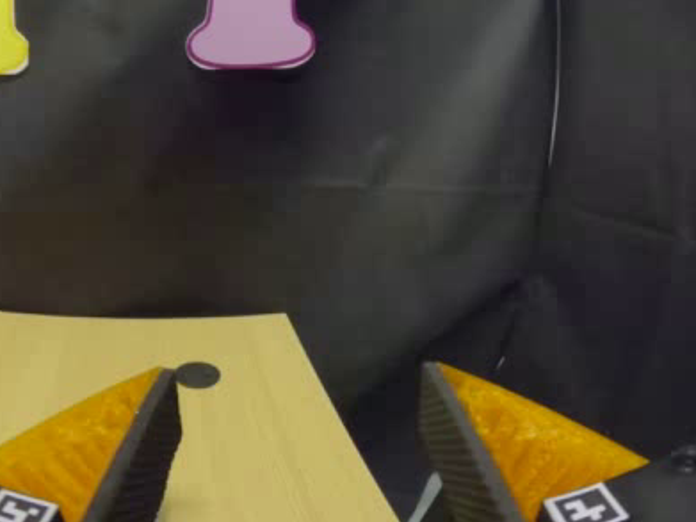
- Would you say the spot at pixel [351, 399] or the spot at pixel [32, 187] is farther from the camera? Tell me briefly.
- The farther one is the spot at pixel [351, 399].
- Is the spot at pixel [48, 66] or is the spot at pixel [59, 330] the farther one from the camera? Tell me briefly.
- The farther one is the spot at pixel [59, 330].
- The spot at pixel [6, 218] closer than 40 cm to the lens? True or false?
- False
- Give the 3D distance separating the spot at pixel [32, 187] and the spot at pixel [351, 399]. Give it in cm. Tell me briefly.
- It's about 61.8 cm.
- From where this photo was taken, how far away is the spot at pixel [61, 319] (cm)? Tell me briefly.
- 76.5 cm.
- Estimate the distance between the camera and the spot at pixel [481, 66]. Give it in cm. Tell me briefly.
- Approximately 79.5 cm.
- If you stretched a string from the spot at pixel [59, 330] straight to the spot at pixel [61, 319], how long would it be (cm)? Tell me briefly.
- roughly 3.1 cm
